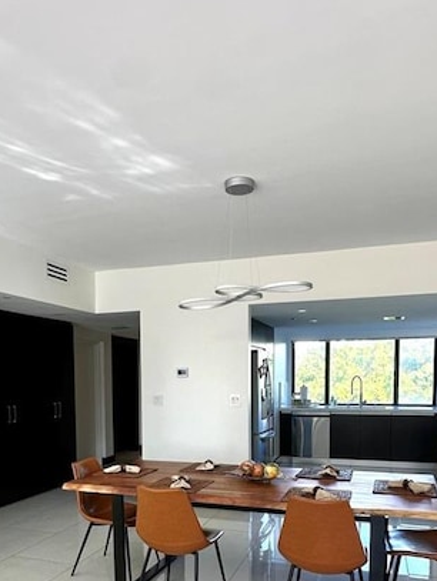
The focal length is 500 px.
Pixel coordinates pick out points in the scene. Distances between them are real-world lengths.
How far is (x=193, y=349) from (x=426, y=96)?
3.53 meters

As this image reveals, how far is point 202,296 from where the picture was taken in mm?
5481

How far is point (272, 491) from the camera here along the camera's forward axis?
9.32 ft

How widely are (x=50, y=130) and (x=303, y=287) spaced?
1698 mm

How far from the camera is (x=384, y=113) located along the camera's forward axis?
8.69 feet

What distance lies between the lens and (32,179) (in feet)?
10.9

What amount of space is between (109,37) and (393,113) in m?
1.34

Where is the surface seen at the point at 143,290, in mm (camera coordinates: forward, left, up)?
(5742, 838, -71)

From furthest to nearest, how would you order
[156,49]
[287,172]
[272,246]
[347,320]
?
1. [347,320]
2. [272,246]
3. [287,172]
4. [156,49]

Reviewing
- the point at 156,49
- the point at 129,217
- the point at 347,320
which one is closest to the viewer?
the point at 156,49

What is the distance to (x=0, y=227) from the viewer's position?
4.32 meters

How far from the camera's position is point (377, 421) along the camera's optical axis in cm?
755

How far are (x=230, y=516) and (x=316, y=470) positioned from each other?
5.75 feet

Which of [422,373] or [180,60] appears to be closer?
[180,60]

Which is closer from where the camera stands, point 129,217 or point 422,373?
point 129,217

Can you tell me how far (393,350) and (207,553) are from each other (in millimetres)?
5853

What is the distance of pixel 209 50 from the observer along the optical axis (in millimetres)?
2182

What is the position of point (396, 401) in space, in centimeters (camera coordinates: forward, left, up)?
(846, -303, -196)

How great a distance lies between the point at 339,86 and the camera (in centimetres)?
243

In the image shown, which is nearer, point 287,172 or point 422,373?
point 287,172

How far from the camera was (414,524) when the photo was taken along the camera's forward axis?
4294mm

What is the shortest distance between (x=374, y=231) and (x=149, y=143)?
7.84 feet

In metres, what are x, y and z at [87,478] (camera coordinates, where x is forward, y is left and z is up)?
(3.31, 0.92, -1.33)
